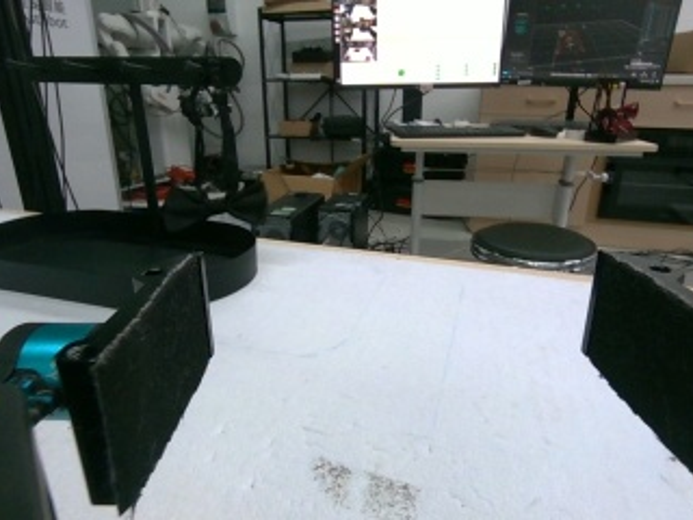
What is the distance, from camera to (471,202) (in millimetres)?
1997

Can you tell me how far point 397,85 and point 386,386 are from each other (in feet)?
5.49

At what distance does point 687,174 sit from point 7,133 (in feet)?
9.46

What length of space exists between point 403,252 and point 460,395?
2.03 m

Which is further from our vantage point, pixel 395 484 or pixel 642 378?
pixel 395 484

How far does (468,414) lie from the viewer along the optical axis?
26.0cm

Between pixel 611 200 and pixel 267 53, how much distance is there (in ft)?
8.36

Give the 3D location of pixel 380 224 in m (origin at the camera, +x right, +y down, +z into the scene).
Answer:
(0.210, -0.224, 2.960)

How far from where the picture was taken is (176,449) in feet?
0.77

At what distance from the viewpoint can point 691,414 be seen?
0.241 ft

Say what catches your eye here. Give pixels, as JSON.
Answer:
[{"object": "bow tie", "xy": [215, 202]}]

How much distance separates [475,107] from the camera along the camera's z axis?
300.6 centimetres

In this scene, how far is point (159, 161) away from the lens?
3.14 meters

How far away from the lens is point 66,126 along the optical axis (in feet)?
7.45

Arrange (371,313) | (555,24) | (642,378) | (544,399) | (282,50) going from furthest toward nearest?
(282,50), (555,24), (371,313), (544,399), (642,378)

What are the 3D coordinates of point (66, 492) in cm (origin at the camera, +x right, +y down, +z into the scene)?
(-12.5, 10.4, 20.9)

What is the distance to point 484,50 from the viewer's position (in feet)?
5.66

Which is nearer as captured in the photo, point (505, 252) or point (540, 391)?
point (540, 391)
